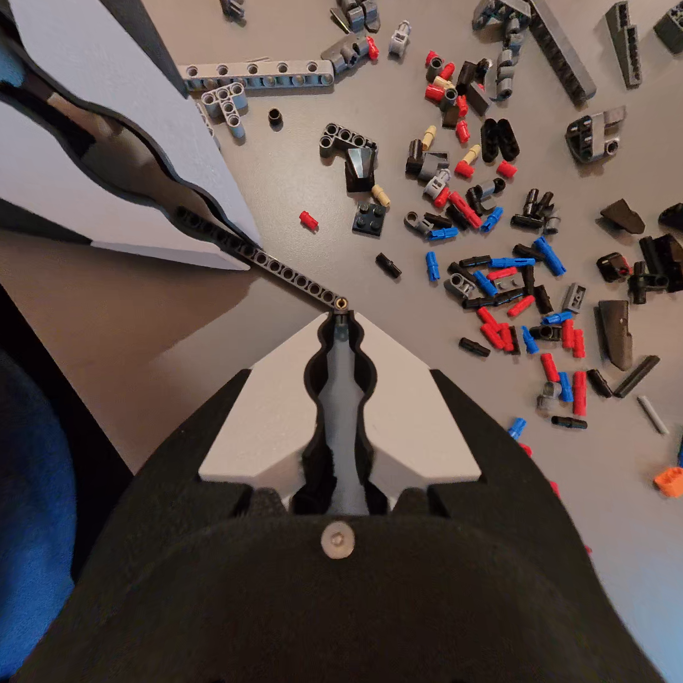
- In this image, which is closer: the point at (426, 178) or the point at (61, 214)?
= point at (61, 214)
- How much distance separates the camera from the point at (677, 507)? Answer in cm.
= 15.5
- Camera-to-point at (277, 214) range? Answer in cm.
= 15.9
